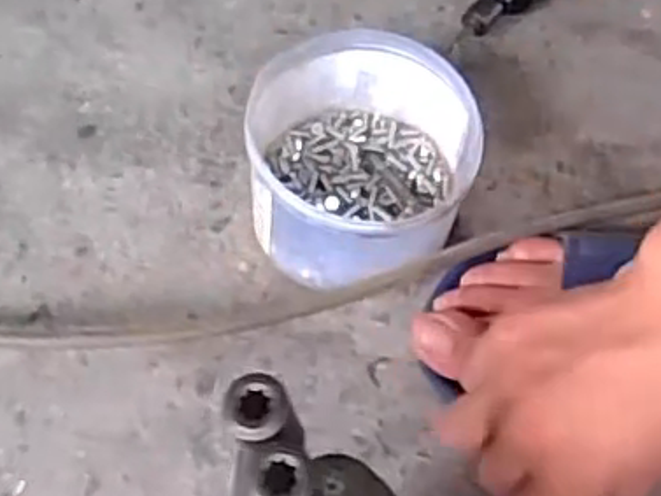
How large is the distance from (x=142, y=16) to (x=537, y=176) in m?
0.266

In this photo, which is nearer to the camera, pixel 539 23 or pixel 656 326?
pixel 656 326

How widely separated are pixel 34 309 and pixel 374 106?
0.717 ft

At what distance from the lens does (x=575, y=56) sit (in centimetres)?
62.5

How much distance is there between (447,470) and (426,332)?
70 mm

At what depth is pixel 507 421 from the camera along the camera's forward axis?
416mm

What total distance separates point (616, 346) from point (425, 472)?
0.454 ft

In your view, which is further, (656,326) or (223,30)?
(223,30)

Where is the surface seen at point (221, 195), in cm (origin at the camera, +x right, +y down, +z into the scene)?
(-6.2, -3.1, 56.7)

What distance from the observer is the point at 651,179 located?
23.20 inches

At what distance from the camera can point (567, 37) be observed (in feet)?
2.068

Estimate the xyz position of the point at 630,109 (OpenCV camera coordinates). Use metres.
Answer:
(0.180, -0.085, 0.609)

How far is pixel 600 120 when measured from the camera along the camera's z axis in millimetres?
607

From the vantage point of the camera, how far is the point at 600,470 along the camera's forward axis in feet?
1.352

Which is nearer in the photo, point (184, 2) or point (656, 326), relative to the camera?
point (656, 326)

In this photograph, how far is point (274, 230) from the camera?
1.760 feet

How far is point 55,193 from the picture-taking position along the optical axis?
0.561m

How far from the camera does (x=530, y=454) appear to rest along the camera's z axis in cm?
41.5

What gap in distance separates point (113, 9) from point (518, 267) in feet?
1.001

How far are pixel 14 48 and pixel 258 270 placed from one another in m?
0.222

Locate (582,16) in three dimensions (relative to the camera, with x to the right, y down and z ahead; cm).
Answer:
(16.2, -14.9, 64.0)
